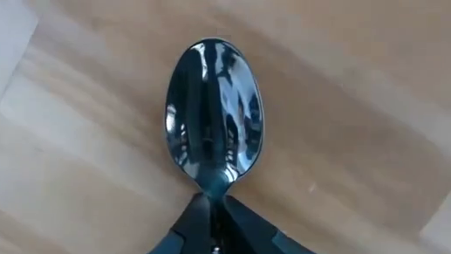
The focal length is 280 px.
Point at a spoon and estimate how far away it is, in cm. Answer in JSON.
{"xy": [213, 126], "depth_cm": 9.8}
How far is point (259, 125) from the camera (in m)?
0.10
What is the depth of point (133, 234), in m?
0.12
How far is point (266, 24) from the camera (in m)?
0.11
